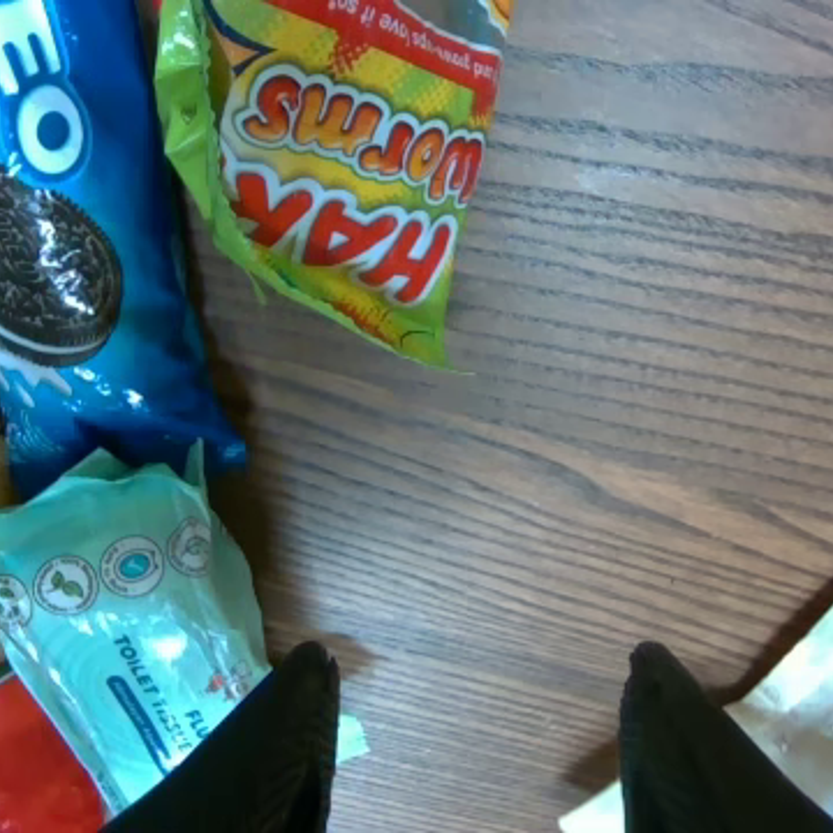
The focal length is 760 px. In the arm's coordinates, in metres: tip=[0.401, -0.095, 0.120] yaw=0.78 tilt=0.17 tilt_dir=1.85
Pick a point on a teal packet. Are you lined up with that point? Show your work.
Teal packet: pixel (109, 570)
Going straight down, the gripper lands at: (431, 402)
Gap right in the picture: about -0.076 m
Gap up in the picture: about -0.026 m
Picture right, in the arm's axes = (cos(yaw), sin(yaw)) = (cos(0.78), sin(0.78)) = (0.711, 0.703)
Picture up, in the arm's axes = (-sin(yaw), cos(yaw)) = (-0.703, 0.711)
Move = gap right * picture right + gap up * picture up = -0.076 * (0.711, 0.703) + (-0.026) * (-0.703, 0.711) = (-0.036, -0.072) m
Goal = tip + move = (0.401, -0.095) + (-0.036, -0.072) = (0.365, -0.167) m
Distance to move = sqrt((-0.036)^2 + (-0.072)^2) = 0.080 m
Lined up (within 0.02 m)? 0.080 >= 0.02, so no
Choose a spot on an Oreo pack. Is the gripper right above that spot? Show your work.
Oreo pack: pixel (33, 65)
Going straight down, the gripper lands at: (431, 402)
Gap right in the picture: about -0.081 m
Gap up in the picture: about 0.083 m
Picture right, in the arm's axes = (cos(yaw), sin(yaw)) = (cos(0.78), sin(0.78)) = (0.711, 0.703)
Picture up, in the arm's axes = (-sin(yaw), cos(yaw)) = (-0.703, 0.711)
Move = gap right * picture right + gap up * picture up = -0.081 * (0.711, 0.703) + 0.083 * (-0.703, 0.711) = (-0.116, 0.002) m
Goal = tip + move = (0.401, -0.095) + (-0.116, 0.002) = (0.285, -0.093) m
Distance to move = sqrt((-0.116)^2 + 0.002^2) = 0.116 m
Lined up (within 0.02 m)? 0.116 >= 0.02, so no
